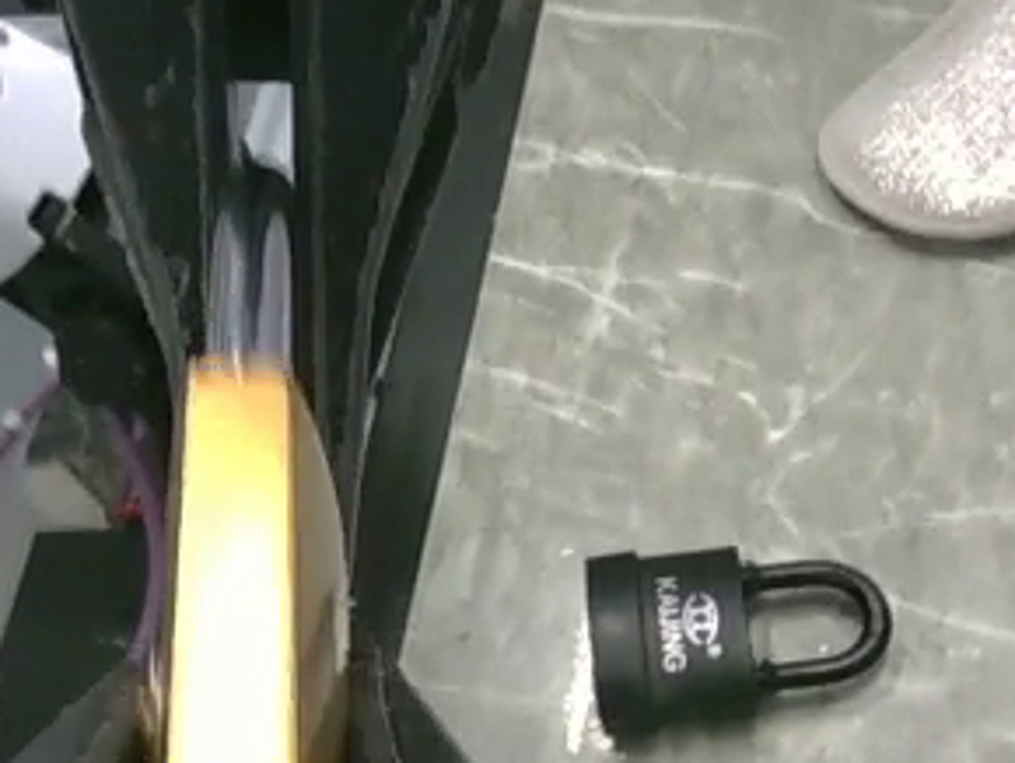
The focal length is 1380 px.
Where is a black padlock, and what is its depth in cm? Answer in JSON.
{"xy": [673, 617], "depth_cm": 41.8}
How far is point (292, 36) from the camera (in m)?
0.148
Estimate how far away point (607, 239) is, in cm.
53.7
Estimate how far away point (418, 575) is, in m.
0.493
